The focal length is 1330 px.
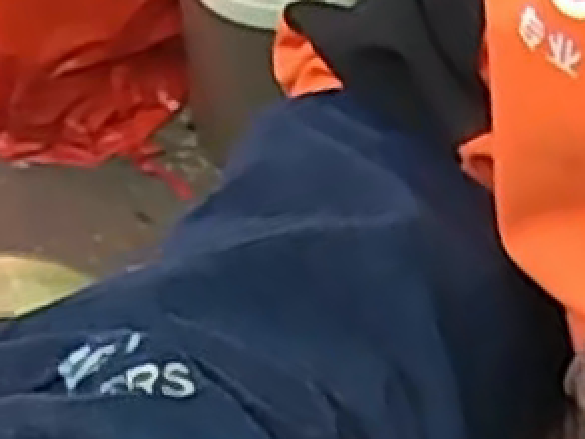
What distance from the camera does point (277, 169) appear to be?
0.36m

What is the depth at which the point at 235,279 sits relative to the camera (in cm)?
29.1

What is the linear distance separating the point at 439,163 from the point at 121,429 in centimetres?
13.4

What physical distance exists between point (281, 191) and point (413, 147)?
0.117ft

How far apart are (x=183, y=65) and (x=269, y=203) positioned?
1344mm

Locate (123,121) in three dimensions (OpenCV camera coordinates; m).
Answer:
(-0.210, -0.122, 1.642)

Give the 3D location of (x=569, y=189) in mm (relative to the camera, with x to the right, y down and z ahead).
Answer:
(57, -6, 286)

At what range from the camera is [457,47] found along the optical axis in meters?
0.34

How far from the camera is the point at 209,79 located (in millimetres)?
1660

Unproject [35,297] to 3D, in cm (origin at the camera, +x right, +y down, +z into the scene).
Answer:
(-13.3, 4.1, 68.1)

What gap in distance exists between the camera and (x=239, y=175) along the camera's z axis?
365 millimetres

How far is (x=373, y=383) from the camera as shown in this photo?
0.952 feet

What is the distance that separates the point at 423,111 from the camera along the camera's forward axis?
0.35 meters

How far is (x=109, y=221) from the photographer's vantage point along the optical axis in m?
1.57

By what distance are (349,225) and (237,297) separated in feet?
0.13

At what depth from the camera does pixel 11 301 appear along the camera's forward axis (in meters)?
0.68
